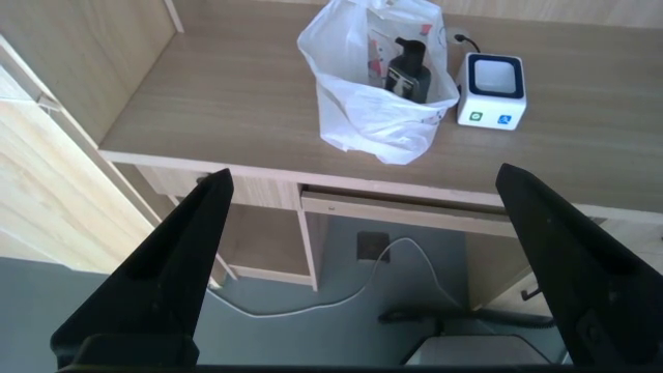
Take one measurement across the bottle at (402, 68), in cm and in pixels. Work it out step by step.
Actual size ≈ 6.0 cm
Edge pixels: (388, 66), (430, 74)
Size in the image = √((430 − 388)² + (74 − 66)²) = 43 px
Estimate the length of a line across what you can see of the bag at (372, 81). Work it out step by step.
Actual size ≈ 20.3 cm
Edge pixels: (317, 93), (446, 66)
Size in the image = √((446 − 317)² + (93 − 66)²) = 132 px
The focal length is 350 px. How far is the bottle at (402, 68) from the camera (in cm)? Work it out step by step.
Depth = focal length × actual size ÷ size in the image = 350 × 6.0 ÷ 43 = 48.8 cm
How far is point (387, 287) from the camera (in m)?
1.102
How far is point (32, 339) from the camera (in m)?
1.037
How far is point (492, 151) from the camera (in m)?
0.530
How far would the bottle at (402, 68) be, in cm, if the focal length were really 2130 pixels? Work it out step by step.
Depth = focal length × actual size ÷ size in the image = 2130 × 6.0 ÷ 43 = 297.2 cm
